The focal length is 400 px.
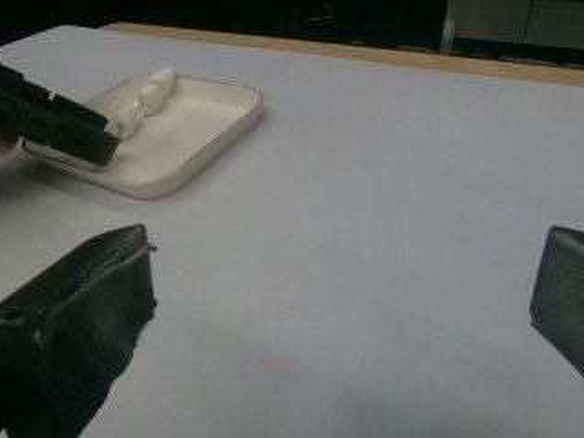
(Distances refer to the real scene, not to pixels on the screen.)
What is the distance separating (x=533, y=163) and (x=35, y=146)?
0.366 m

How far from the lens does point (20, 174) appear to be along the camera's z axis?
1.003 ft

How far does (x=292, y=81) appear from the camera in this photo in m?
0.399

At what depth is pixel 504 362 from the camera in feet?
0.535

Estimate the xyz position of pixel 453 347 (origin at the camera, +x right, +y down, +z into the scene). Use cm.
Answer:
(7.0, 5.6, 17.0)

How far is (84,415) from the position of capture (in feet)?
0.219

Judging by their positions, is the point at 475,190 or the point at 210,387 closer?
the point at 210,387

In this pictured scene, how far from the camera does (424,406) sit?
153 mm

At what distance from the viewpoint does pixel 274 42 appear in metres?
0.551

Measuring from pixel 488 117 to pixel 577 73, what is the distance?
0.169m

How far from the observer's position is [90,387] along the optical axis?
0.068m

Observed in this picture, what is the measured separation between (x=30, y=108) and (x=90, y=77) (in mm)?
236

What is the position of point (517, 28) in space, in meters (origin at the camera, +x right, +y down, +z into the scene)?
(0.845, -0.715, 1.456)

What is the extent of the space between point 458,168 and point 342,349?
158 mm

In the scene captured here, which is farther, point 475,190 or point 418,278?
point 475,190

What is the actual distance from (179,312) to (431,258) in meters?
0.133

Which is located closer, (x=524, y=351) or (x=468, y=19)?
(x=524, y=351)

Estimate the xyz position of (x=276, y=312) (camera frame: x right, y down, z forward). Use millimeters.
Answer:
(-7, 45, 192)

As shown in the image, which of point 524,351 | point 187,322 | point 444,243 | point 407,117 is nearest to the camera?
point 524,351

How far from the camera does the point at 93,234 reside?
0.808 feet

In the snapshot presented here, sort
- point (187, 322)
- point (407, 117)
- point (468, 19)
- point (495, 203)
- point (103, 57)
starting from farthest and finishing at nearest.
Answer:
point (468, 19) → point (103, 57) → point (407, 117) → point (495, 203) → point (187, 322)

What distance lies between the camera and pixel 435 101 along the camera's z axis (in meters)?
0.342
